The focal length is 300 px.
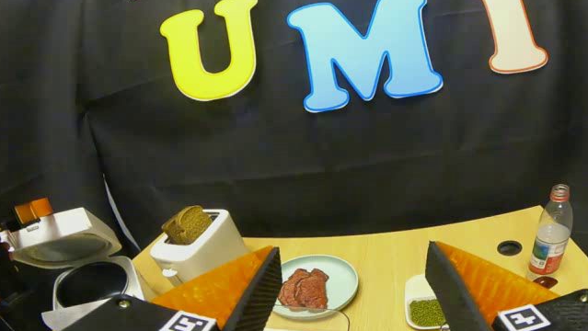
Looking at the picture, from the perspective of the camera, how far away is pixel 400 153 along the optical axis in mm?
680

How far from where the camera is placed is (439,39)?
1.849 feet

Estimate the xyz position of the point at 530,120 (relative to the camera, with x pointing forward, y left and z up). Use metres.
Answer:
(0.553, -0.579, 0.106)

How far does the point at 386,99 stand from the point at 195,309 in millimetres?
652

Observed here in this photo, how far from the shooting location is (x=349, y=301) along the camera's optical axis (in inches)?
18.69

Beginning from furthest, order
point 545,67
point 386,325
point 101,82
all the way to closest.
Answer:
1. point 101,82
2. point 545,67
3. point 386,325

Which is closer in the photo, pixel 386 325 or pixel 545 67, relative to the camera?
pixel 386 325

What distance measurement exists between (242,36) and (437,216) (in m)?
0.734

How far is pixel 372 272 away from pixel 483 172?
0.398 meters

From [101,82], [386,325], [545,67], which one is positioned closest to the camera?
[386,325]

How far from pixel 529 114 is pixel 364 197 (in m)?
0.492

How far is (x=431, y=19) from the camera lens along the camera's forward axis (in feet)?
1.811

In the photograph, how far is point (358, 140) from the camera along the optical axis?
2.287ft

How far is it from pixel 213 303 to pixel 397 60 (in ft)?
2.185

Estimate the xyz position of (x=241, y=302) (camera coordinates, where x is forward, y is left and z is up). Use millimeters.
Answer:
(99, 22, -59)

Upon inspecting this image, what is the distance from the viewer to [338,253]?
2.126ft

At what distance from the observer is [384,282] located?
0.514 meters

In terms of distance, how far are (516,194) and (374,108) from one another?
47.4 centimetres

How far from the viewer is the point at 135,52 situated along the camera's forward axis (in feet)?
2.520

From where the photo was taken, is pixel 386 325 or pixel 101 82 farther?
pixel 101 82

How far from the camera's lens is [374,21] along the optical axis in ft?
1.942

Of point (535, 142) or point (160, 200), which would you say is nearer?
point (535, 142)

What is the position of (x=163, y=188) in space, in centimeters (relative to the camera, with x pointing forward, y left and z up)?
(89.9, 42.8, -9.8)
